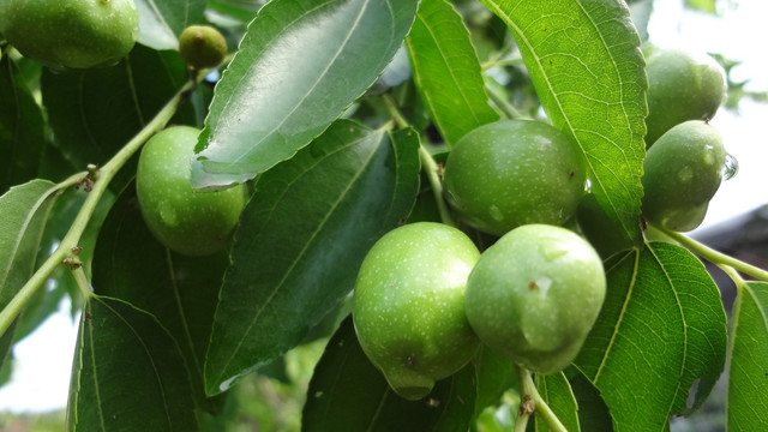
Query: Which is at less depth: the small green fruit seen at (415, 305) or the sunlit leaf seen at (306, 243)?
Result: small green fruit
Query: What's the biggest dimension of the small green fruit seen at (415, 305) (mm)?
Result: 29
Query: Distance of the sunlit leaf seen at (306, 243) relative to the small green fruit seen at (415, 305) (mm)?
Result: 46
